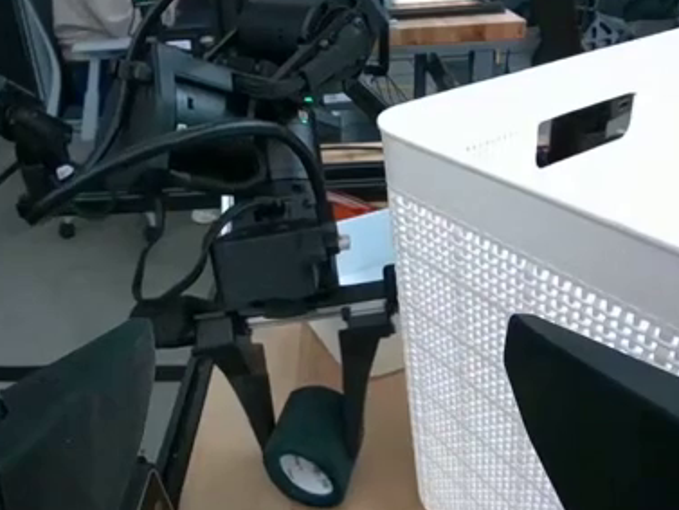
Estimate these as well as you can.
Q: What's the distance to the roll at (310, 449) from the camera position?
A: 31.5 centimetres
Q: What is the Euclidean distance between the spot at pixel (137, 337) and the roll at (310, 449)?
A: 23.9 centimetres
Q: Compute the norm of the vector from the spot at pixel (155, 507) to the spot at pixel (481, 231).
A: 21.6 centimetres
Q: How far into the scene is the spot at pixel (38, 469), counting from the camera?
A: 6.0 centimetres
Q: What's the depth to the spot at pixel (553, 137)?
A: 30.3 centimetres
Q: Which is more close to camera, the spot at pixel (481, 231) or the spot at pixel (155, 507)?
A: the spot at pixel (481, 231)
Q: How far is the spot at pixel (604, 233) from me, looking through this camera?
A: 15.4 centimetres
